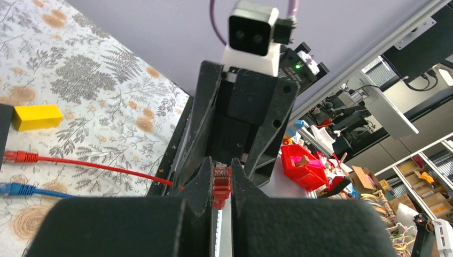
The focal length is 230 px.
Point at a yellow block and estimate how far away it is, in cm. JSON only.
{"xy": [33, 117], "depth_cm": 31.6}
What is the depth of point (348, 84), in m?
0.94
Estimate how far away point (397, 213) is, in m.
2.60
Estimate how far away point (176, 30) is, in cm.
66.8
